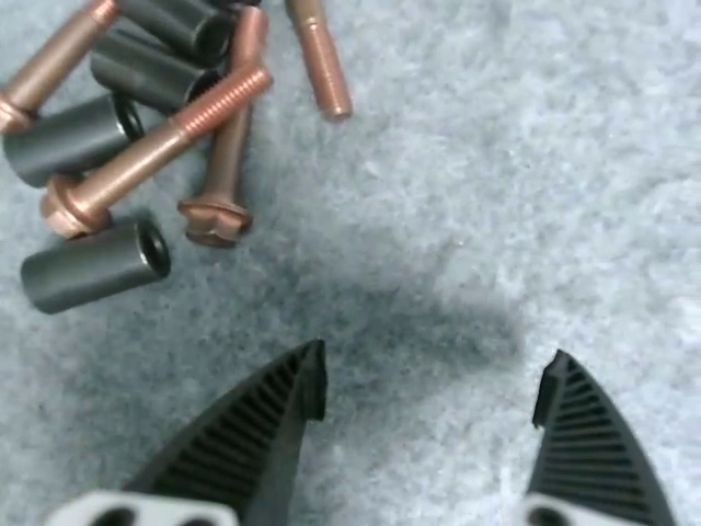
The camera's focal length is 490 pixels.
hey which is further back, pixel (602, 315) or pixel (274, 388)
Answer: pixel (602, 315)
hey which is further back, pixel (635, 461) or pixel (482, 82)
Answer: pixel (482, 82)
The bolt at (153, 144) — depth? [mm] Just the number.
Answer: 133
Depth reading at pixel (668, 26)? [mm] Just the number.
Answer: 144
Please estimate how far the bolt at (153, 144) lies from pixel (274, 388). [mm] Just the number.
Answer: 75
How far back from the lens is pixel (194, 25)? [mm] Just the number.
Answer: 139
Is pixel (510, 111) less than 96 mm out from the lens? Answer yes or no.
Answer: no
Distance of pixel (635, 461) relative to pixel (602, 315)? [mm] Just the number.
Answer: 55
